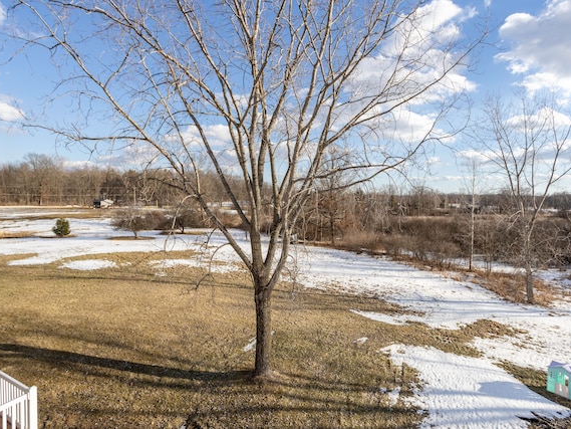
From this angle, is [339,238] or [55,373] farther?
[339,238]

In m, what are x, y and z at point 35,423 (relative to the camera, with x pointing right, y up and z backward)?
(-2.46, -2.06, -3.27)

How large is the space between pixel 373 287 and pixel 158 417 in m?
9.68

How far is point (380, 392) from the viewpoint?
15.3ft

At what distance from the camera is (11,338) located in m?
6.06

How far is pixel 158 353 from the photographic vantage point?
18.7 ft

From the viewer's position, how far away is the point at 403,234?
836 inches

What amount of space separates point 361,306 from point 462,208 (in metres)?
13.9

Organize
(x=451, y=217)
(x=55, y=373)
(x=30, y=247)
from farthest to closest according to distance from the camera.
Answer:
1. (x=451, y=217)
2. (x=30, y=247)
3. (x=55, y=373)

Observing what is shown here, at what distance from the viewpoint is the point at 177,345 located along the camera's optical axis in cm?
606

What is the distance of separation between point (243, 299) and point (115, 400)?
547 centimetres

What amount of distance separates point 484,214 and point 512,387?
1681 centimetres

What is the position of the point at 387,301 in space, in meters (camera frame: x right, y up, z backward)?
(3.37, -2.86, -10.47)

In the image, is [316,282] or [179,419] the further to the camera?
[316,282]

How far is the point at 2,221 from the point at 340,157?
40008 mm

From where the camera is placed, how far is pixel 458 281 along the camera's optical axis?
1388 centimetres

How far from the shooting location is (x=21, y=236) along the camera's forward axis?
887 inches

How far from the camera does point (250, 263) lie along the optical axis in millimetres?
4445

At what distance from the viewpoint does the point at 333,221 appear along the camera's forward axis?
2344 cm

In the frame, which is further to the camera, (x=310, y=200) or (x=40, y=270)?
(x=40, y=270)

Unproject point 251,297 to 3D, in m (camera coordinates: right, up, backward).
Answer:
(-1.03, -2.57, -9.98)

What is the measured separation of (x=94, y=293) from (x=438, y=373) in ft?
29.6

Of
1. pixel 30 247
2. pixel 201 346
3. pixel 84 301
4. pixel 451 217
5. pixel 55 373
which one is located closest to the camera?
pixel 55 373
